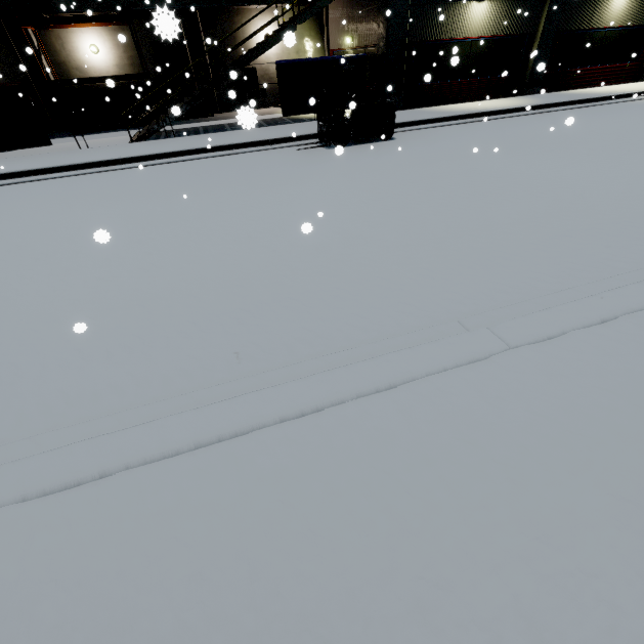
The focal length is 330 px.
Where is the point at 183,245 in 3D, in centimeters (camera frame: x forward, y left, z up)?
(580, 244, 136)

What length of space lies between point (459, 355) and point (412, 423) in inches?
33.6

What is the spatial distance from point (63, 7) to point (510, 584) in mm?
12911

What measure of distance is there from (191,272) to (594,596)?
5205 mm

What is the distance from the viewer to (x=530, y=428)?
237 centimetres

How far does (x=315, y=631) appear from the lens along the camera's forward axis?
161 centimetres

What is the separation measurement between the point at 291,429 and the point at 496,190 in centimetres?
700

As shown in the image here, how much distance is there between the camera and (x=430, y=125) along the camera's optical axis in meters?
12.9

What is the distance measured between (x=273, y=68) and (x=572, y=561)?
81.5 ft

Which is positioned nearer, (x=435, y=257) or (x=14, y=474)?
(x=14, y=474)

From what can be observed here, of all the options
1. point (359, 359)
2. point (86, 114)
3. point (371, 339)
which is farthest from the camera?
point (86, 114)

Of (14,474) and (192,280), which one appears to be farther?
(192,280)

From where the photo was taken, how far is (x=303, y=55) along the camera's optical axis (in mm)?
19815

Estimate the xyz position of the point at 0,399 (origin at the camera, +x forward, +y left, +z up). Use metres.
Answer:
(3.24, 3.17, -0.77)

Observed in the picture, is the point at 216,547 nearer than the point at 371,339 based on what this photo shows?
Yes

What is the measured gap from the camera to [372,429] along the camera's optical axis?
7.99 feet

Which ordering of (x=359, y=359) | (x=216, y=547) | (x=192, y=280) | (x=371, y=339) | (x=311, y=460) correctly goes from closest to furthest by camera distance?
(x=216, y=547), (x=311, y=460), (x=359, y=359), (x=371, y=339), (x=192, y=280)

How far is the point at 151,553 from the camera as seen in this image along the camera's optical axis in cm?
191

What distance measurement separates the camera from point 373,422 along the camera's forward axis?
248 cm

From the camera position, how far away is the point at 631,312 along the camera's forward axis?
3251 millimetres

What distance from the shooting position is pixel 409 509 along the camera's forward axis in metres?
2.00

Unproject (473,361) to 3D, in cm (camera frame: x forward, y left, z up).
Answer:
(289, -134, -35)

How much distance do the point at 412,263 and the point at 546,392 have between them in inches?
105
